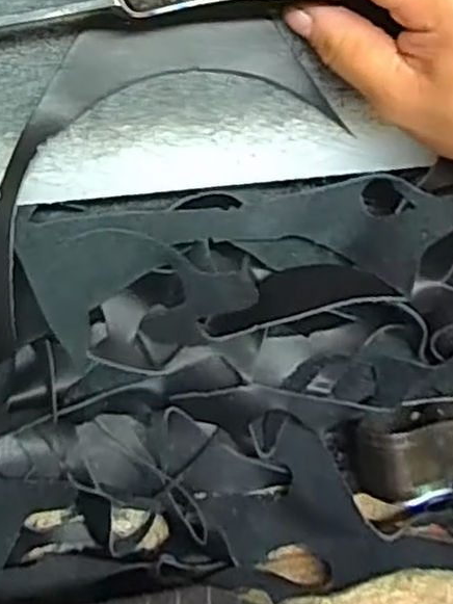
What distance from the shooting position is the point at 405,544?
379 mm

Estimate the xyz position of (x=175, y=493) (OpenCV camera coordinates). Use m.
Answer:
(-0.026, 0.086, 0.362)

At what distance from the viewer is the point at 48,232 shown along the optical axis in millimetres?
306

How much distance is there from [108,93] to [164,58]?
0.093 ft

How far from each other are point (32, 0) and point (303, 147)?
0.442ft

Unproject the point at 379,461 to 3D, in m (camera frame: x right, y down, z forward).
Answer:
(0.065, 0.067, 0.364)

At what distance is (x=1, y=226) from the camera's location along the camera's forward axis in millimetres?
287

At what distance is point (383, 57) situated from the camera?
28.2 centimetres

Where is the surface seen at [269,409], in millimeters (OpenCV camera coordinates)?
(17, 46, 357)

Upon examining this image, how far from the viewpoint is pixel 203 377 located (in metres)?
0.36

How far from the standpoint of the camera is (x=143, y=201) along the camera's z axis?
0.34m

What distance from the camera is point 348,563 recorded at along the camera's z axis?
1.231 ft

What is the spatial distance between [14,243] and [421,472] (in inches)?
8.18

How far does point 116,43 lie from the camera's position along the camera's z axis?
0.29 metres

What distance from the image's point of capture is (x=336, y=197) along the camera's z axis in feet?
1.12

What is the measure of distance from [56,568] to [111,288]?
0.13 metres
